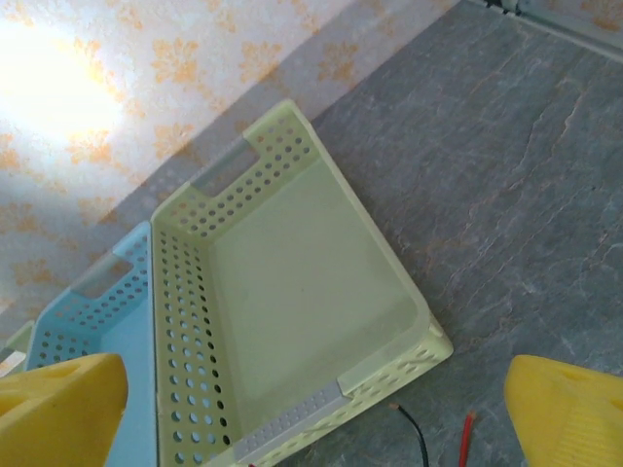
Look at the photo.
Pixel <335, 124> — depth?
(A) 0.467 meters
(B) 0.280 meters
A
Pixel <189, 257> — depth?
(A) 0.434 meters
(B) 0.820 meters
A
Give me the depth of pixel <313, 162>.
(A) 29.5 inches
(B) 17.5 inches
B
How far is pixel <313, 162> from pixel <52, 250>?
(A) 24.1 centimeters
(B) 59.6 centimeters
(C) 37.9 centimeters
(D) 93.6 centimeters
C
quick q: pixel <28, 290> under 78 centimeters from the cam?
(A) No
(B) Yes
B
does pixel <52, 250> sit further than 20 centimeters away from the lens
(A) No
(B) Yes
B
